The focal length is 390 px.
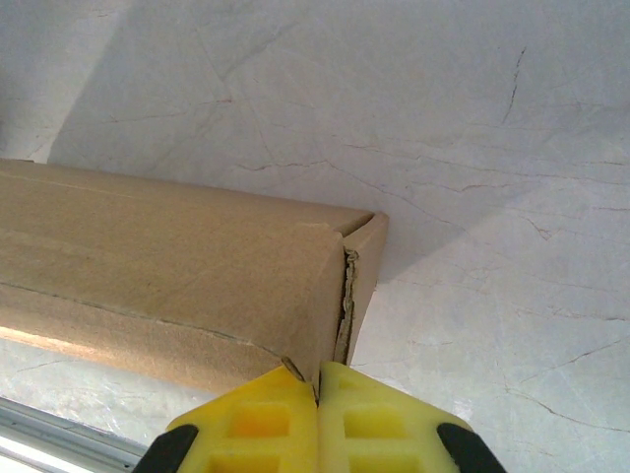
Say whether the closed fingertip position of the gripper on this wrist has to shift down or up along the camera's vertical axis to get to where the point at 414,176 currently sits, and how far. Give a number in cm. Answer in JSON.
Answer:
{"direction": "up", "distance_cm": 7.4}

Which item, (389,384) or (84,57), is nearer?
(389,384)

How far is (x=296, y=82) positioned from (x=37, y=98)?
219mm

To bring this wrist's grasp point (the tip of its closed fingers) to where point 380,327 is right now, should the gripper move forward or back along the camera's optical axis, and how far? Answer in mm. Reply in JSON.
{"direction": "forward", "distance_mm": 168}

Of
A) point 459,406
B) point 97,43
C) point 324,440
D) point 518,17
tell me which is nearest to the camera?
point 324,440

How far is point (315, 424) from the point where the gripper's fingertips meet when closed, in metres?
0.029

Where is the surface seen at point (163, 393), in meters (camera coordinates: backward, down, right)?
(-0.304, 0.123, -0.116)

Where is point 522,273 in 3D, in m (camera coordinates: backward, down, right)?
(-0.239, 0.022, 0.131)

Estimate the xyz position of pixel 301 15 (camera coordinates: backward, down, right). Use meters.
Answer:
(-0.259, -0.150, -0.006)

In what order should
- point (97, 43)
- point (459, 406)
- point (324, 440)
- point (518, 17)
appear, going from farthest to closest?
point (97, 43)
point (459, 406)
point (518, 17)
point (324, 440)

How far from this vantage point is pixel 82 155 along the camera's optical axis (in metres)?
0.306

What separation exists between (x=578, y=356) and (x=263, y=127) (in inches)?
9.83

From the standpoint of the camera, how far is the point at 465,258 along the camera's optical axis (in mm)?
246

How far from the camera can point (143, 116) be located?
0.292m

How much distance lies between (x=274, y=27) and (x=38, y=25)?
199mm

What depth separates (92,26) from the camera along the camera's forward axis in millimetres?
296

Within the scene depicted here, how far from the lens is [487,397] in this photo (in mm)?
248

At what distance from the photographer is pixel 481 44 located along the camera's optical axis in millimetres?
235

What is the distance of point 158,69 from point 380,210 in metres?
0.194

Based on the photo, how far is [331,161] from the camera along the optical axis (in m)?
0.261

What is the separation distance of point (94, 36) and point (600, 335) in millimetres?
410

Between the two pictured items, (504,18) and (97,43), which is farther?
(97,43)

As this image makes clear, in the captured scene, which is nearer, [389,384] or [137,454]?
[389,384]

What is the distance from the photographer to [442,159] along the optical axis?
245 millimetres

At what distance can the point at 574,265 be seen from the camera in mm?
232

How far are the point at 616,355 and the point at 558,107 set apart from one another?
0.152 meters

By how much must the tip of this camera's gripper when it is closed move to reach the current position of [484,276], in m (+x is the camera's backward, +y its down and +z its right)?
(-0.151, -0.011, 0.109)
